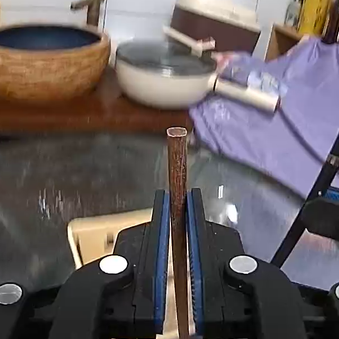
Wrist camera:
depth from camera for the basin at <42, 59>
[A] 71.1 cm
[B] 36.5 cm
[A]
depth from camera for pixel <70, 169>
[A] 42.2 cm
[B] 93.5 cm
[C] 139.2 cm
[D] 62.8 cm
[D]
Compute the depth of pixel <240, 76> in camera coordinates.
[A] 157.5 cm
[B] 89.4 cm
[B]
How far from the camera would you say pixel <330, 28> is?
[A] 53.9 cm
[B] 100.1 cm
[B]
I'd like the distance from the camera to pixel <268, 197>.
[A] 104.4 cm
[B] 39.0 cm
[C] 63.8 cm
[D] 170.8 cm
[C]
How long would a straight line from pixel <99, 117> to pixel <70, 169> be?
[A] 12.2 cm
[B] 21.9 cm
[B]
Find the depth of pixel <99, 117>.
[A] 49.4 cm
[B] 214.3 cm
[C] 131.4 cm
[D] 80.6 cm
[D]
